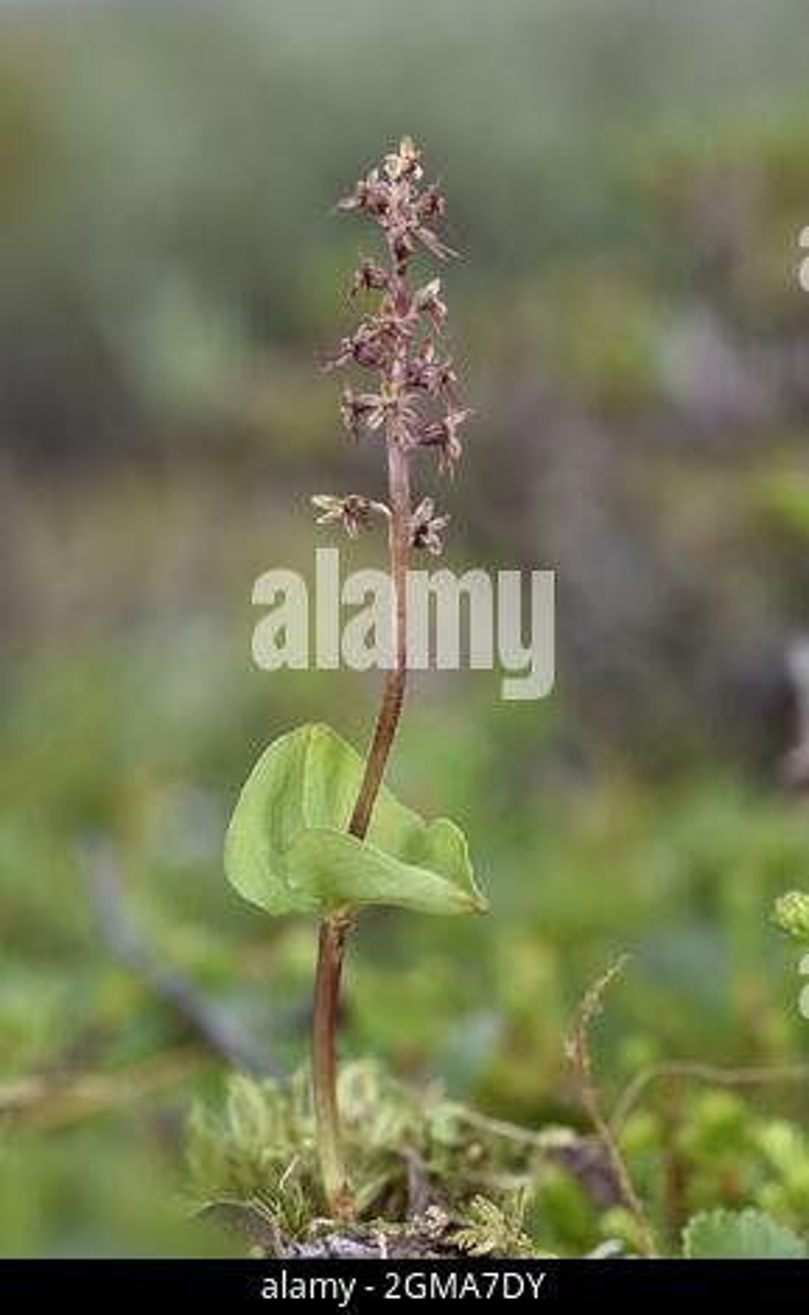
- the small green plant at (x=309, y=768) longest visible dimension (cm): 8.9
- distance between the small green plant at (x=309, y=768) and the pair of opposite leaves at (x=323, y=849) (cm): 1.5
